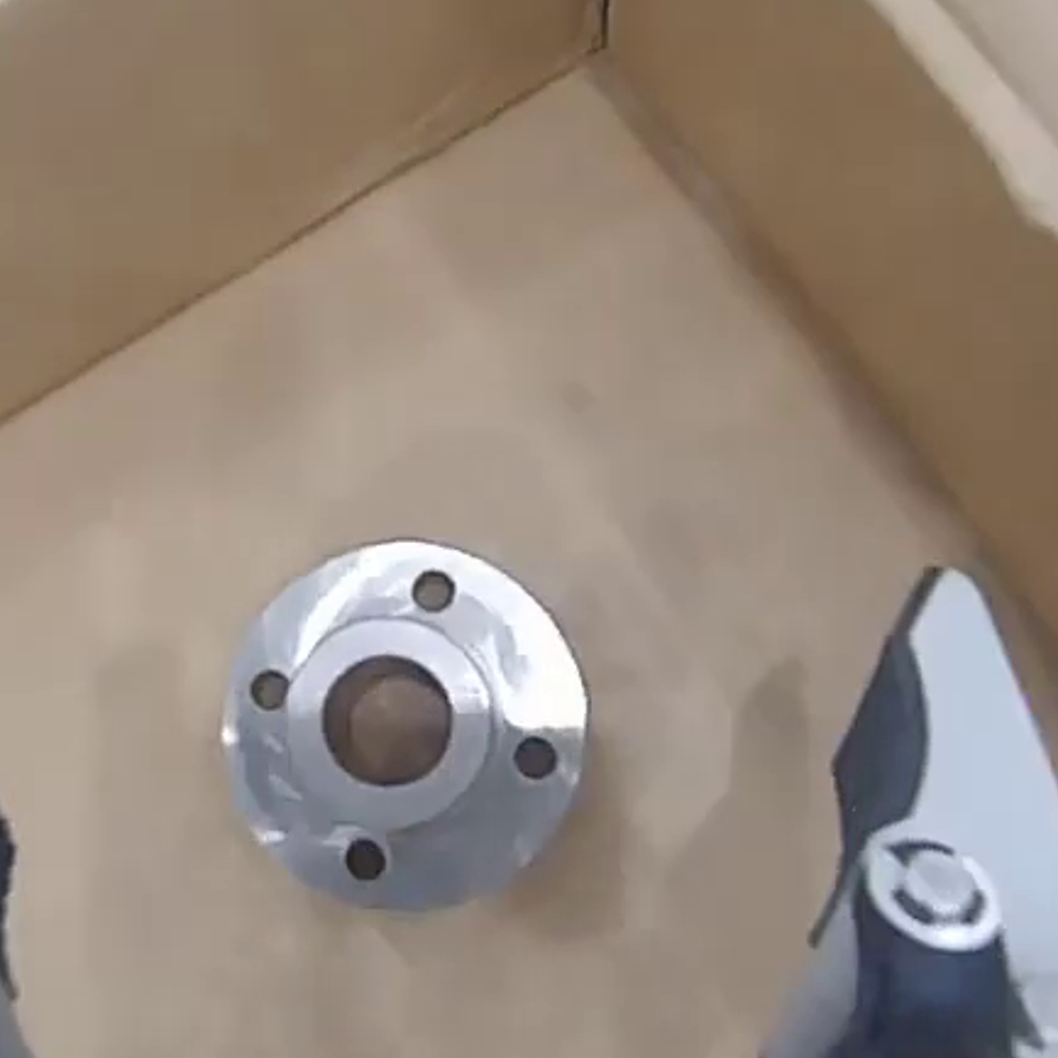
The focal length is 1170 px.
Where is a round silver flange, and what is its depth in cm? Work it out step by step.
Location: (404, 722)
Edges: (274, 599), (534, 859)
Span in pixels = √((534 - 274)² + (859 - 599)²) = 368 px
Physical span ≈ 5.6 cm
Distance from the camera = focal length × physical span / span in pixels = 1170 × 5.6 / 368 = 17.8 cm
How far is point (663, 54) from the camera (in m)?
0.179
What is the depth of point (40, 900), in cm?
19.0
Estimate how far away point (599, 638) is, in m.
0.183
